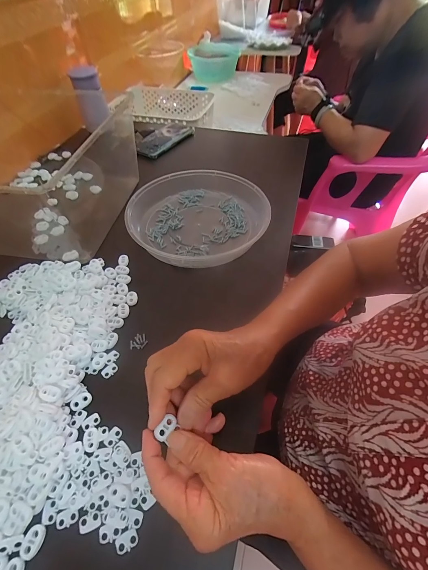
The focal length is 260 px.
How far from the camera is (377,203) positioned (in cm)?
105.7

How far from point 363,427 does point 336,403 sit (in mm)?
60

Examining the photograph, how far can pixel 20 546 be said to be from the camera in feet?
0.677

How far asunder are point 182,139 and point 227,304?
0.503 m

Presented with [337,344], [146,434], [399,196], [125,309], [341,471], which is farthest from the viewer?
[399,196]

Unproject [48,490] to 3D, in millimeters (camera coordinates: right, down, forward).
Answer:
(-151, 188, 225)

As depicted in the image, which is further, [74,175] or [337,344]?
[74,175]

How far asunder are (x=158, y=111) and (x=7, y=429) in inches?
41.47

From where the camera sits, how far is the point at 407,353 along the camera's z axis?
0.223 metres

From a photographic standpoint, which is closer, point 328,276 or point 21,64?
point 328,276

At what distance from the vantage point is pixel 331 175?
2.947 feet

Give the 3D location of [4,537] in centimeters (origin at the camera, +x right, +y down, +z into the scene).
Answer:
(-17.7, 21.4, 20.6)

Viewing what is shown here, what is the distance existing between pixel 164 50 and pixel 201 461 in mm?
1757

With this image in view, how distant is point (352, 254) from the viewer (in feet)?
1.071

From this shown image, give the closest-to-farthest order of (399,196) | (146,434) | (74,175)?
(146,434), (74,175), (399,196)

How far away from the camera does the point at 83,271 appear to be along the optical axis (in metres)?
0.404

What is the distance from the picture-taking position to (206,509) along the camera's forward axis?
0.172m

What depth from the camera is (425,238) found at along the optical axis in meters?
0.241

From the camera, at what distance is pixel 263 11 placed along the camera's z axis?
2.033 m

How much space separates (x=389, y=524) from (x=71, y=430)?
0.296 m

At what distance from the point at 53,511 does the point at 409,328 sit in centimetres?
36.1

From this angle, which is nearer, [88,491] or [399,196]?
[88,491]

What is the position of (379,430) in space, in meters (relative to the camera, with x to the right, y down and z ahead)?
(0.143, 0.127, 0.225)
